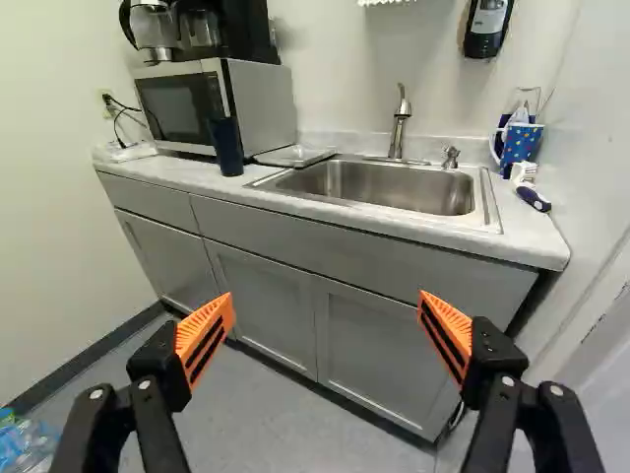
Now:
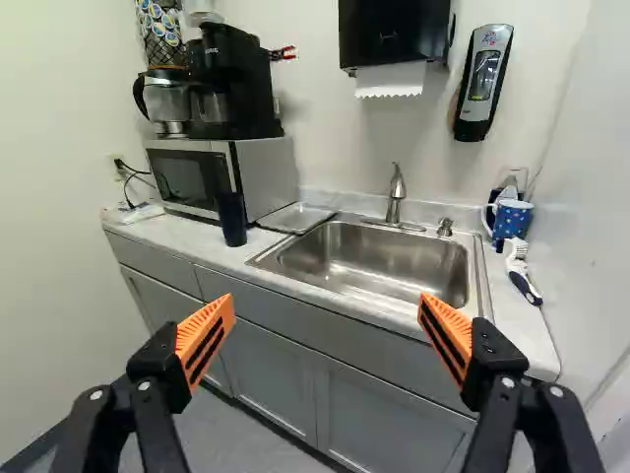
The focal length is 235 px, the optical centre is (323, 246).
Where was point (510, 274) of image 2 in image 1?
[518, 190]
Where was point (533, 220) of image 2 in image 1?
[543, 142]
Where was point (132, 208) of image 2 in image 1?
[123, 147]
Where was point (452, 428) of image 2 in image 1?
hidden
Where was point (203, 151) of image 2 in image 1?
[194, 73]
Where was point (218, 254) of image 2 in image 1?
[214, 183]
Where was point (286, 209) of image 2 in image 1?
[285, 149]
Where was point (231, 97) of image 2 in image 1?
[223, 15]
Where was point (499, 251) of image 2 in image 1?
[506, 177]
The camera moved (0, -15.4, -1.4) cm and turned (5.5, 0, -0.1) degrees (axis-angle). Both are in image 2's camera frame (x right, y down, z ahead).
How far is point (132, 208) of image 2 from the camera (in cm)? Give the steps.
Match in image 1: (123, 147)
Lens distortion: small
Corrected for the turn = (123, 147) rotated by (-5.5, 0, 0.1) degrees = (130, 172)
Parallax in y = 172 - 208 = -36 px
Pixels from centre = 172 - 246 = -74 px
Depth = (focal length * move down - pixels from centre * move ahead) / parallax = (235 * (-15.4) - (-74) * (-1.4)) / (-36) = (-3619 - 103.6) / (-36) = -3722.6 / (-36) = 103.4 cm
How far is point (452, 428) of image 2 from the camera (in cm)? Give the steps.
Match in image 1: hidden, so can't triangulate
Depth by eye: about 54.1 cm
